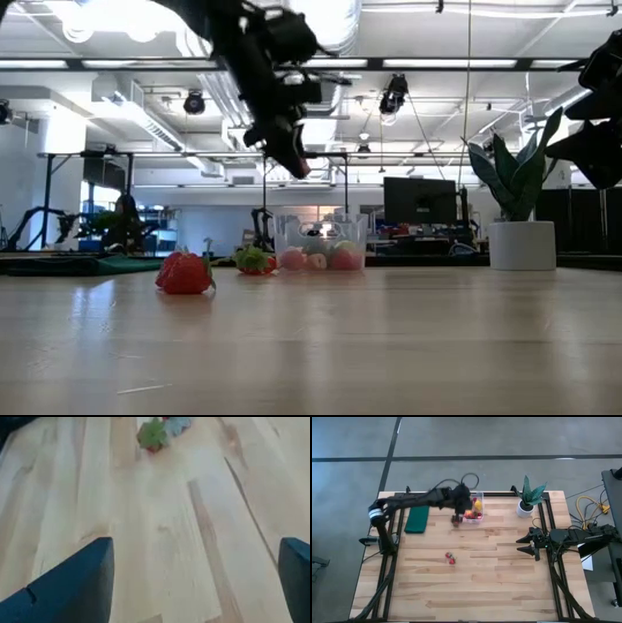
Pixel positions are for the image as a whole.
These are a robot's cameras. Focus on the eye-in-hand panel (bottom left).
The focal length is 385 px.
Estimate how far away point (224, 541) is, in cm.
29.9
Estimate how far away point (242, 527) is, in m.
0.30
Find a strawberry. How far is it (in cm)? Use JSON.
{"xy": [151, 435], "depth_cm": 43.4}
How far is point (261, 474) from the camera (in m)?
0.34
